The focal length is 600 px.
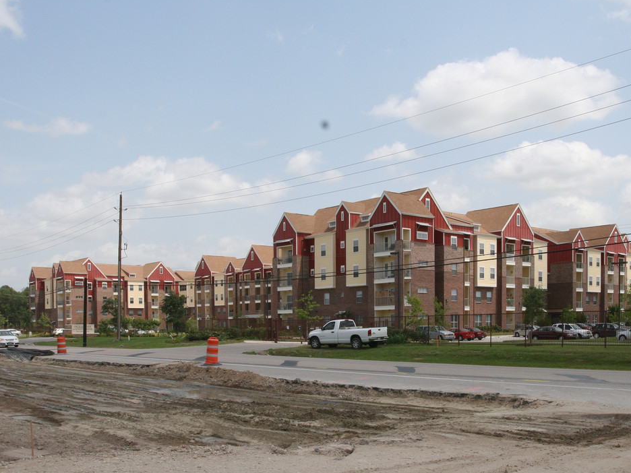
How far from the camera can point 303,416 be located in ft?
39.4

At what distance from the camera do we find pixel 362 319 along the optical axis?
63.9 metres

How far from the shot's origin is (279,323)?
57.7m

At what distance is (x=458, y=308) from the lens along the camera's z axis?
63.7 metres

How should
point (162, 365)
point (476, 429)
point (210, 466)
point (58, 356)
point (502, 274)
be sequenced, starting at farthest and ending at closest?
1. point (502, 274)
2. point (58, 356)
3. point (162, 365)
4. point (476, 429)
5. point (210, 466)

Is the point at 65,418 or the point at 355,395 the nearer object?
the point at 65,418

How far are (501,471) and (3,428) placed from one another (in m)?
9.26

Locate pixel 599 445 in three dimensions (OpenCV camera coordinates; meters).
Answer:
(4.20, 3.10, 8.68)

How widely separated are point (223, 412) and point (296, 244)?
60024mm

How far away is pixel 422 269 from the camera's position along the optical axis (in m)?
62.4

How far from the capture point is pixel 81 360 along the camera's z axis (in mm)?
31467

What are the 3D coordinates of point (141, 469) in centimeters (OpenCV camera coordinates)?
(-227, 304, 788)

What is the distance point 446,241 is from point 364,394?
50277mm

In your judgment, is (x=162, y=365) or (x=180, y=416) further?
(x=162, y=365)

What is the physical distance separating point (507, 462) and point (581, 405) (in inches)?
227

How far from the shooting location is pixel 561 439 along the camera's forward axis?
30.1 ft

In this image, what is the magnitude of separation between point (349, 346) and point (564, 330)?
15400 mm

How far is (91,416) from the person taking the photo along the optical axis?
12753 mm

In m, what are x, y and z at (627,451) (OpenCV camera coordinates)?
(4.40, 3.03, 8.26)

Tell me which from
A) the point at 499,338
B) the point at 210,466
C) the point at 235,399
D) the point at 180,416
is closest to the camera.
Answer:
the point at 210,466

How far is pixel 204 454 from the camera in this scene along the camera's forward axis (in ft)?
28.7

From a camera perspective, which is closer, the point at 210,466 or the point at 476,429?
the point at 210,466

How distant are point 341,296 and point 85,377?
47.1m
